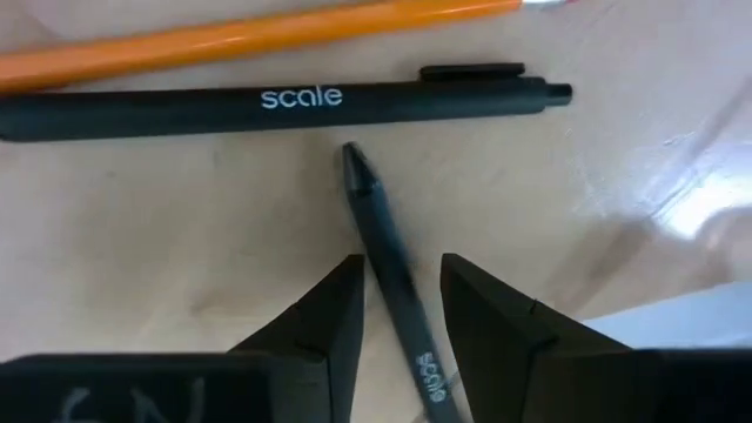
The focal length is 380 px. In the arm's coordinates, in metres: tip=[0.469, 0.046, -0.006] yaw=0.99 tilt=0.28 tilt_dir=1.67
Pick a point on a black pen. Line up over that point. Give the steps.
Black pen: at (378, 229)
Where the gripper would land: (409, 274)
Error right in the picture ≈ -0.009 m
Error up in the picture ≈ 0.014 m
Picture right, in the arm's axes = (cos(yaw), sin(yaw)) = (cos(0.99), sin(0.99)) = (0.549, 0.836)
Picture up, in the arm's axes = (-sin(yaw), cos(yaw)) = (-0.836, 0.549)
Move = error right · picture right + error up · picture up = -0.009 · (0.549, 0.836) + 0.014 · (-0.836, 0.549) = (-0.017, 0.000) m
Target = tip + move = (0.469, 0.046) + (-0.017, 0.000) = (0.452, 0.046) m
Length of the move = √((-0.017)² + 0.000²) = 0.017 m
Lined up before moving (within 0.02 m)? 0.017 < 0.02, so yes
